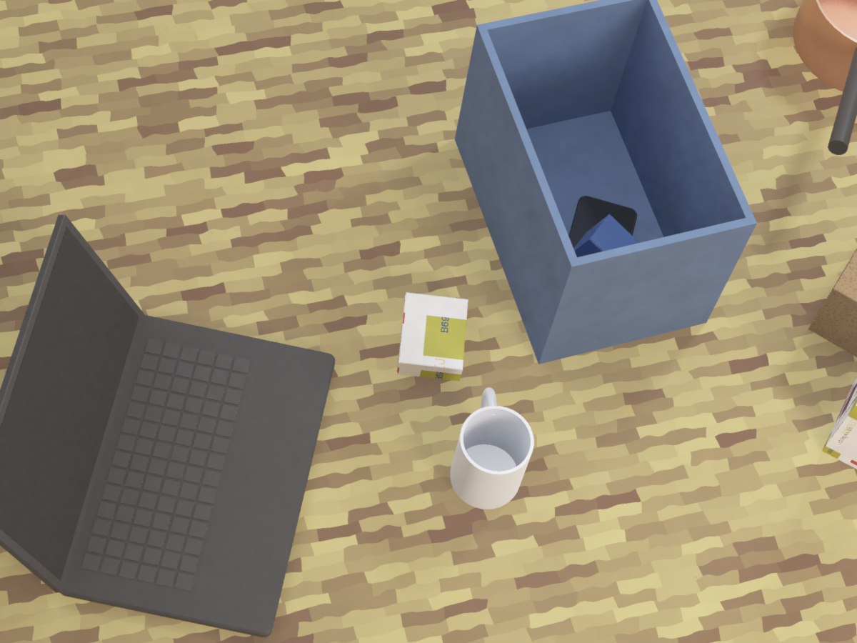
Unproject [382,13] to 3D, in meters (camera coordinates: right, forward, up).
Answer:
(-0.055, 2.141, 0.369)

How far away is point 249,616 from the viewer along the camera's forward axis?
1.773 m

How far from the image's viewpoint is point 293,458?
185.5cm

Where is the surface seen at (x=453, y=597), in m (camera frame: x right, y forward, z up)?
(0.026, 1.814, -0.281)

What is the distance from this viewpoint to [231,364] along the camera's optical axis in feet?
6.225

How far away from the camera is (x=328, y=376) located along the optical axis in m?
1.901

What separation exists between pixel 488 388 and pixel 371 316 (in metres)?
0.182

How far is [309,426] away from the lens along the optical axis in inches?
73.73

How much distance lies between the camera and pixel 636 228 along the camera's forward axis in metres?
2.033

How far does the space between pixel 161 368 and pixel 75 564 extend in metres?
0.231

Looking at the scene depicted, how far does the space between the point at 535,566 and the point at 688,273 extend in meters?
0.342

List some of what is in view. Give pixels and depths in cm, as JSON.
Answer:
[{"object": "laptop", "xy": [152, 451], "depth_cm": 184.4}]

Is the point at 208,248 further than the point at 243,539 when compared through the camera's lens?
Yes

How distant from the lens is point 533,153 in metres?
1.807

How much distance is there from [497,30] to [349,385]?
408 mm

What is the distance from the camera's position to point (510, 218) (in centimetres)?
191.8

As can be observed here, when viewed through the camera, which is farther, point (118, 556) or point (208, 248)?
point (208, 248)

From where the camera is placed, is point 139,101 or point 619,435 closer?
point 619,435
